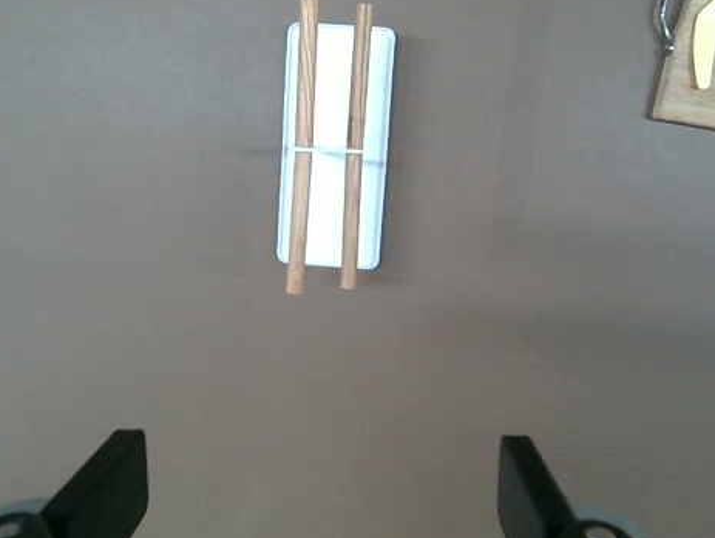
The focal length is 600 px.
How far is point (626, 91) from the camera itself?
22.90 inches

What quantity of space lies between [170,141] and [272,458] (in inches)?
14.21

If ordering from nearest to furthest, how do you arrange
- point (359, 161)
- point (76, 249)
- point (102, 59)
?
point (359, 161), point (102, 59), point (76, 249)

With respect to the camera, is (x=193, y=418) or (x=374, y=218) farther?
(x=193, y=418)

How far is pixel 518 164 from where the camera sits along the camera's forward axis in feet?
1.97

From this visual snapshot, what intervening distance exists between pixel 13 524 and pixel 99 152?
0.57 metres

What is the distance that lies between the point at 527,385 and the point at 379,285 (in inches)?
7.58

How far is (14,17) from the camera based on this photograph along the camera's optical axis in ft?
1.95

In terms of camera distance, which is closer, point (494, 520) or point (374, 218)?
point (374, 218)

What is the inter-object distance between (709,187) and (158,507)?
68.9 cm

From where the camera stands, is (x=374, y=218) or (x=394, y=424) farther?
(x=394, y=424)

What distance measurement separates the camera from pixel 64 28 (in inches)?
23.40

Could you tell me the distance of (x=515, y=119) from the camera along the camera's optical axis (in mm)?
592

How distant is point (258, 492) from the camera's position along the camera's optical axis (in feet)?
2.24

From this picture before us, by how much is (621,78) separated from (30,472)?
0.77 metres

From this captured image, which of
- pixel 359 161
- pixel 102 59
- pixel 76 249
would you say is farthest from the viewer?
pixel 76 249

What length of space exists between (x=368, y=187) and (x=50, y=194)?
33.7cm

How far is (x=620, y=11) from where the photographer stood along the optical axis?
0.57 m

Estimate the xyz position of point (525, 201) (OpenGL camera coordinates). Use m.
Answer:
(0.172, 0.069, -0.607)

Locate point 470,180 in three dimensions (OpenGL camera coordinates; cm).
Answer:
(11.5, 9.1, -60.6)

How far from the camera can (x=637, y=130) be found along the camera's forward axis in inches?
23.16

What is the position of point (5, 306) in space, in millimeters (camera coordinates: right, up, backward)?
(-385, -41, -655)

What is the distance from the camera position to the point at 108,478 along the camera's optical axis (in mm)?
132
